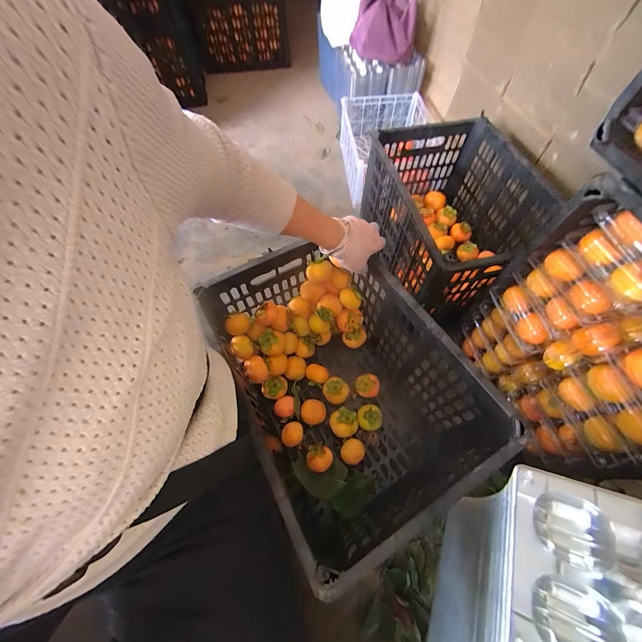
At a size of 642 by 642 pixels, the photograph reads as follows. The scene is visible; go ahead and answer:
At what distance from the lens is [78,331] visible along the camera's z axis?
14.4 centimetres

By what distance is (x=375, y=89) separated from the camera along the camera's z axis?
1.182 meters

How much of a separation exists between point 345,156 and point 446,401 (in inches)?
44.52

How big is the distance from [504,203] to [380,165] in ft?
1.256

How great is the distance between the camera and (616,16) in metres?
0.538

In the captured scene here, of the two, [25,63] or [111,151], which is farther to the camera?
[111,151]

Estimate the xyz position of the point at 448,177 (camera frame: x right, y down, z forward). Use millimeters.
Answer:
(436, -491, 945)

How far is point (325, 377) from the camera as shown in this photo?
674 millimetres

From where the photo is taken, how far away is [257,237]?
0.979 meters

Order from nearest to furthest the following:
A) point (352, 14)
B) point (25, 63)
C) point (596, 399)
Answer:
point (25, 63)
point (596, 399)
point (352, 14)

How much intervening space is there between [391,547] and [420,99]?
1458mm

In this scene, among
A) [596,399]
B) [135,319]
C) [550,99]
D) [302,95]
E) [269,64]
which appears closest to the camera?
[135,319]

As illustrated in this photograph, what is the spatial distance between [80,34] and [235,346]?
49.6 cm

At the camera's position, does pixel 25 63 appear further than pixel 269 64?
No

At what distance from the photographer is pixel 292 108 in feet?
4.846

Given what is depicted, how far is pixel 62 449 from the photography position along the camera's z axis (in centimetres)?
14.9

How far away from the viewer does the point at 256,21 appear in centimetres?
157.1

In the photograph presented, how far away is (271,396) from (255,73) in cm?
197.9

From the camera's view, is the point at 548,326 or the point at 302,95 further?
the point at 302,95

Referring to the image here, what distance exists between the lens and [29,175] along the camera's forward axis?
11.2 cm

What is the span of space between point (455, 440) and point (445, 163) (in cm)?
83.6

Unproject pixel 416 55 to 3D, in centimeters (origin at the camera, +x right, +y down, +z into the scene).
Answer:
(38.9, -108.2, 112.7)

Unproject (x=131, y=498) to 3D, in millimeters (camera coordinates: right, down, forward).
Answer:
(-131, 123, 192)
